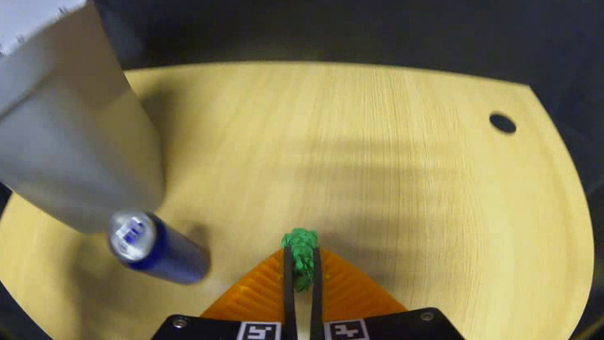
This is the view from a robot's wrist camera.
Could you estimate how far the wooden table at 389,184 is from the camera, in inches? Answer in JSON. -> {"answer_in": 12.7}
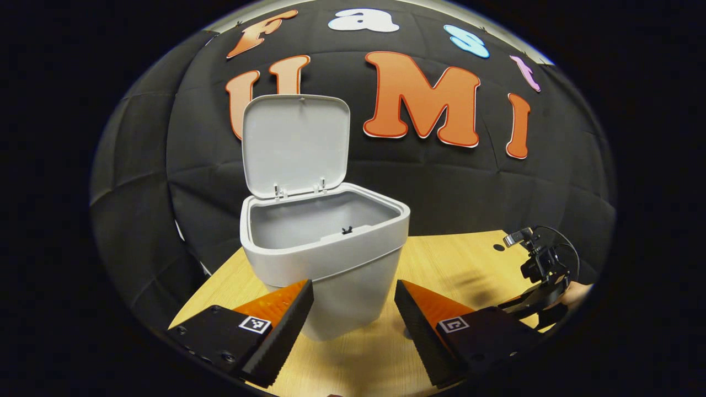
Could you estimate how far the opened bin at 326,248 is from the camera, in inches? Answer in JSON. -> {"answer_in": 6.4}
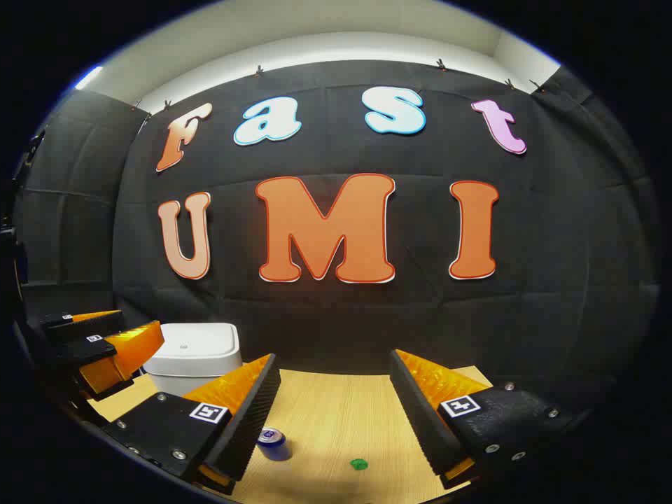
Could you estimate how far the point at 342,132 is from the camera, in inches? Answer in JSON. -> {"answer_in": 20.5}
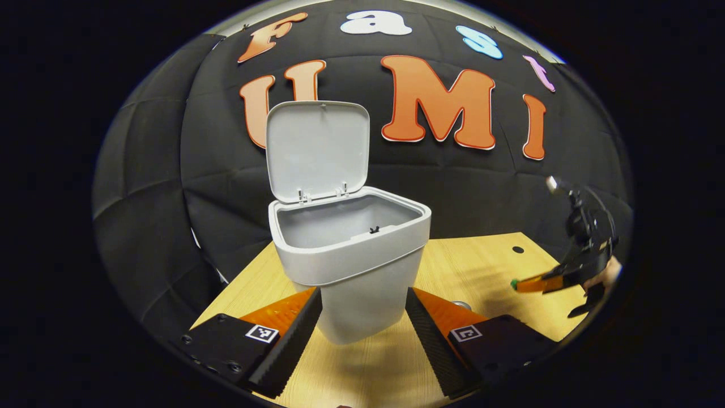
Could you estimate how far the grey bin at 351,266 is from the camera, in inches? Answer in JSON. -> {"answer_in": 7.5}
